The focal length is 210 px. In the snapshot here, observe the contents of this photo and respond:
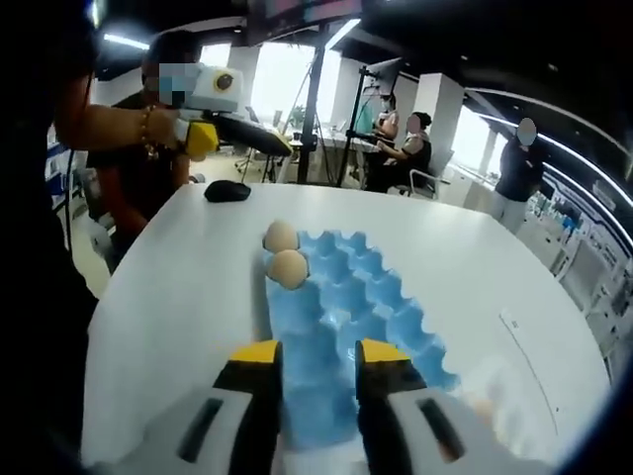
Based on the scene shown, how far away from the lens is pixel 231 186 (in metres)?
0.383

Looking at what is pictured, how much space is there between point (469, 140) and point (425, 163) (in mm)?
4030

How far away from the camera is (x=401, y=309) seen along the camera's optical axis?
0.193 meters

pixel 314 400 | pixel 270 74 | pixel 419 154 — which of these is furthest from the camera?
pixel 270 74

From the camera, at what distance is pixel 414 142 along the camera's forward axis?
163.8 cm

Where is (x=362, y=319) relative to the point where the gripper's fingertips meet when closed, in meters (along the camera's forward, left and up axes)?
(0.045, -0.026, -0.011)

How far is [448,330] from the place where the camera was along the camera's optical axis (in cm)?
20.3

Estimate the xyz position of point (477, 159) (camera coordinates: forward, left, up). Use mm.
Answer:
(4161, -4314, 2303)

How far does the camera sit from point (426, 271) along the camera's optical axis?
29.6 centimetres

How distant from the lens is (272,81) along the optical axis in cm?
311.3

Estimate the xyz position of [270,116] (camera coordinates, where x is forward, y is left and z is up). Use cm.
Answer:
(344.8, 97.3, 249.7)

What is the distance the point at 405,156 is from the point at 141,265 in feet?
6.702

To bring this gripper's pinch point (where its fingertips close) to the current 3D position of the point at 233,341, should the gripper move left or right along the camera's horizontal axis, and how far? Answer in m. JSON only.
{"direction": "left", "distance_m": 0.088}

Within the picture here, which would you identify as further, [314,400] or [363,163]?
[363,163]

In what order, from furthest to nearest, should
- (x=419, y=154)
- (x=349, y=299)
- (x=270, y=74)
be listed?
(x=270, y=74), (x=419, y=154), (x=349, y=299)

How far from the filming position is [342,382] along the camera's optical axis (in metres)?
0.118

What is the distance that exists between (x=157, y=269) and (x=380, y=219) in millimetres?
408

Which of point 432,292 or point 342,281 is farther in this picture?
point 432,292

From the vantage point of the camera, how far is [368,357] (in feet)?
0.278

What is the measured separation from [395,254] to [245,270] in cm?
22.6

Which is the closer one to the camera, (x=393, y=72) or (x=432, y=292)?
(x=432, y=292)

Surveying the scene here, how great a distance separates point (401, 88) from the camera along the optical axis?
3441mm

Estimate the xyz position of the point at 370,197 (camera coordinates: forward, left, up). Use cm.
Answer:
(53.1, -13.3, 12.2)

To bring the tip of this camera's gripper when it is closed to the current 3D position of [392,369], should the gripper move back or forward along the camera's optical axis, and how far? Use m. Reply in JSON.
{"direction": "back", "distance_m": 0.055}

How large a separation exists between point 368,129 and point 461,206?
1.964m

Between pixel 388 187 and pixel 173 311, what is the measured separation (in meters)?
2.069

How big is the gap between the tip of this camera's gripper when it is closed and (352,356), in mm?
34
